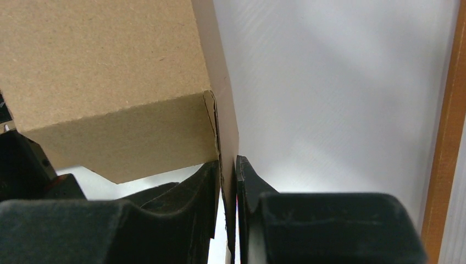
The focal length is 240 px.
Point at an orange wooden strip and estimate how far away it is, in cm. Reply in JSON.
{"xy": [448, 137], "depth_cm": 25.9}
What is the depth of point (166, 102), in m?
0.09
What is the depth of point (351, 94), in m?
0.26
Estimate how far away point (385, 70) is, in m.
0.25
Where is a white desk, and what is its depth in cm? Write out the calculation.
Location: (329, 99)
Opposite edges: (237, 116), (439, 116)
Span in pixels = 439 - 237 = 202 px
Actual span ~ 22.9 cm
Distance = focal length * actual span / span in pixels = 240 * 22.9 / 202 = 27.2 cm
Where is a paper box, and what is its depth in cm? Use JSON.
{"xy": [104, 66], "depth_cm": 8.8}
